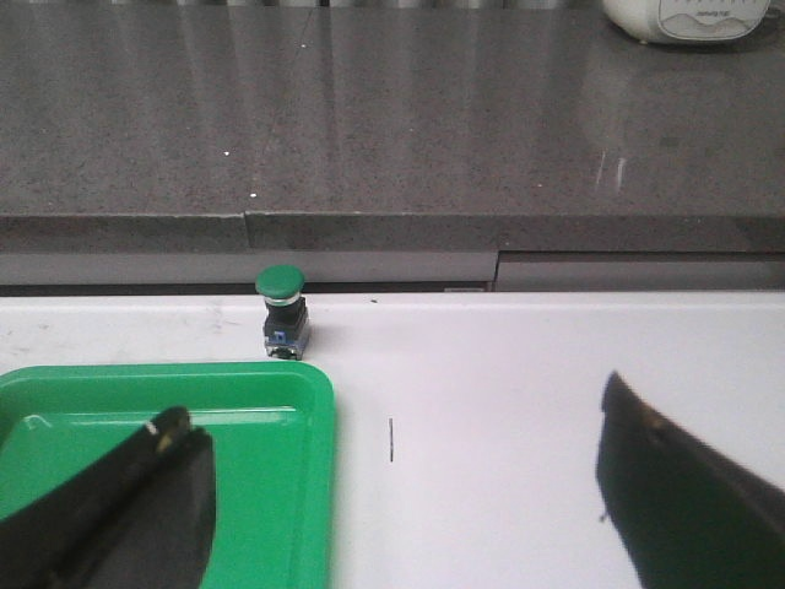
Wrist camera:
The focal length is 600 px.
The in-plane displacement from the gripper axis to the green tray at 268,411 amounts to 10 cm to the left and 19 cm down.
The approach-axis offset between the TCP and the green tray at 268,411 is 30 cm.
